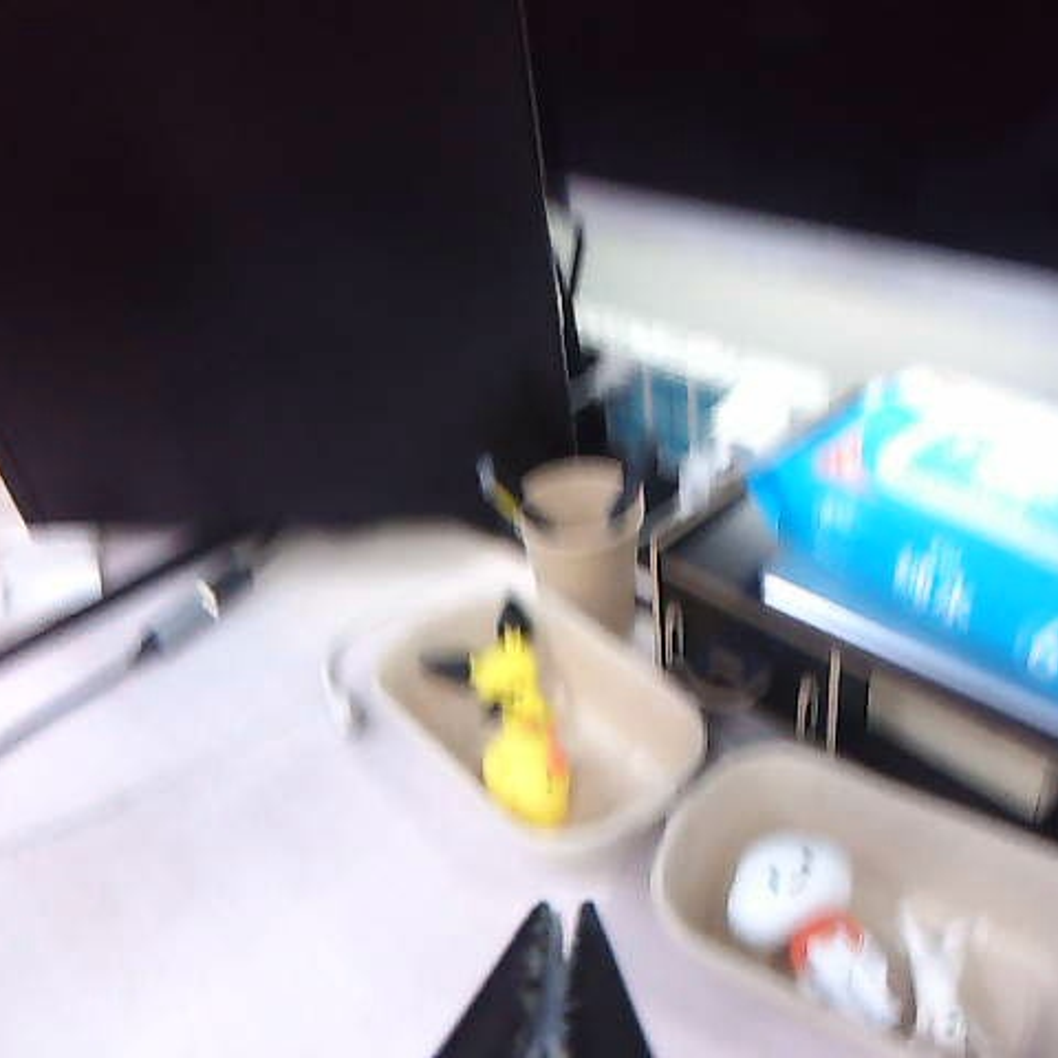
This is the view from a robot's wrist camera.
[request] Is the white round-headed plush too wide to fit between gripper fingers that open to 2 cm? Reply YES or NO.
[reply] YES
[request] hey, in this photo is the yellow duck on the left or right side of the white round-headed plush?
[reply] left
